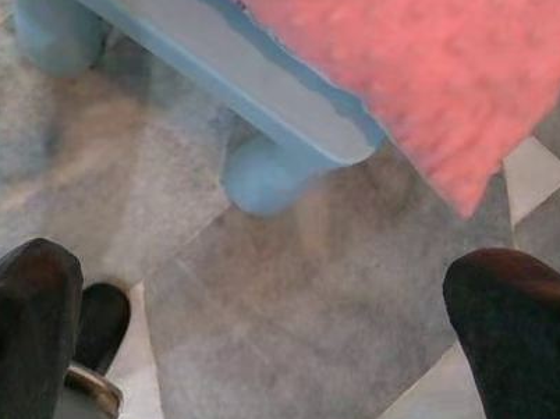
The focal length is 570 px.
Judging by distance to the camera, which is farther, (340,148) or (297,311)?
(297,311)

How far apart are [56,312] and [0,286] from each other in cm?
1.2

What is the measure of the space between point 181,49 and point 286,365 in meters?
0.433

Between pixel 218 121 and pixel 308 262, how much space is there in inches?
7.62

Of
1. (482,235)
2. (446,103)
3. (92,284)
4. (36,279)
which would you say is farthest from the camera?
(482,235)

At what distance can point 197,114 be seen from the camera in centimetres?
64.0

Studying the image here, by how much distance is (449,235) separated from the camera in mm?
720

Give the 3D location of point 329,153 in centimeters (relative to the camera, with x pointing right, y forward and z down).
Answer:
(3.0, 36.5, -3.5)

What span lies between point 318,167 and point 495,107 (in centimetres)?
11.0

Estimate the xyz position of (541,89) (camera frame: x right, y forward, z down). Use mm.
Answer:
(133, 312, -62)

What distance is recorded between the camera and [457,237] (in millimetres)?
723

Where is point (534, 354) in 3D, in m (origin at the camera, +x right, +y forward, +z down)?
(0.034, 0.080, 0.019)

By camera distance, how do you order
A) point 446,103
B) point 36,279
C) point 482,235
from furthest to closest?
point 482,235 → point 446,103 → point 36,279

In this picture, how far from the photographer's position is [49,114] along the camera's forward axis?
0.599 m

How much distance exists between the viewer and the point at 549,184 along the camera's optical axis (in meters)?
0.760

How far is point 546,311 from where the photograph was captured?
79 mm

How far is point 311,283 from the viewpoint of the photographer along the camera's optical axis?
674 millimetres

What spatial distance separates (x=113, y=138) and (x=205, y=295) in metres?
0.204

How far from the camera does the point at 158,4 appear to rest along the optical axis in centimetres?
33.3

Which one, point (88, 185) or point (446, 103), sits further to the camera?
point (88, 185)

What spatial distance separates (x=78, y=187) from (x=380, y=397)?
0.433 meters

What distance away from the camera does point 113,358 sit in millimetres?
586
